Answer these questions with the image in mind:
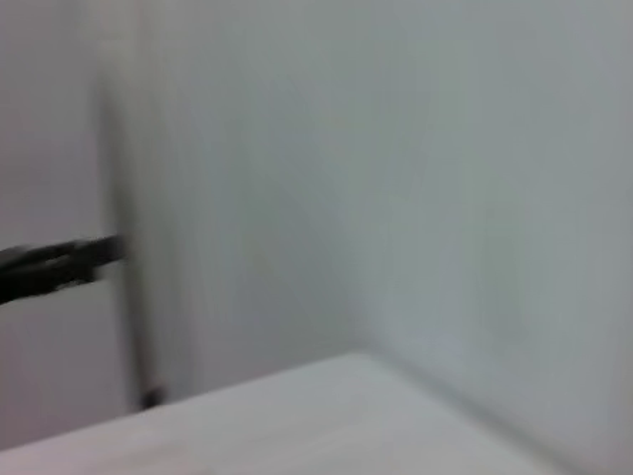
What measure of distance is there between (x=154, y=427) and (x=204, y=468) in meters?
0.11

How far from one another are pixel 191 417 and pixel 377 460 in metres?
0.21

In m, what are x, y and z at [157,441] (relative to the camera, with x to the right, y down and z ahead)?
(-0.141, 0.182, 0.797)

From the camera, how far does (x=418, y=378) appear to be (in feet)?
2.77

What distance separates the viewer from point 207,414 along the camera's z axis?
2.741ft

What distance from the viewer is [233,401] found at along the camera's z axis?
85.3 cm

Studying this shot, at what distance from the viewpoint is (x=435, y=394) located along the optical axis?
807mm

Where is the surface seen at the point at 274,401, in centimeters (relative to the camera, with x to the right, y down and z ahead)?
(-4.0, 15.7, 84.0)

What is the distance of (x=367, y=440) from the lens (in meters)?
0.74

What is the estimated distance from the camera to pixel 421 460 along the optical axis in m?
0.70

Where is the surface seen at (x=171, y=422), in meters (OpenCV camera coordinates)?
(-0.134, 0.172, 0.829)

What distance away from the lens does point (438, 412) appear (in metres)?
0.77

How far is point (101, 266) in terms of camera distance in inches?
30.10

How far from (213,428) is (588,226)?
0.39 meters

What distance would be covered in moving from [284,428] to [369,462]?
0.354 ft

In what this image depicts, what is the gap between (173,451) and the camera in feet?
2.54
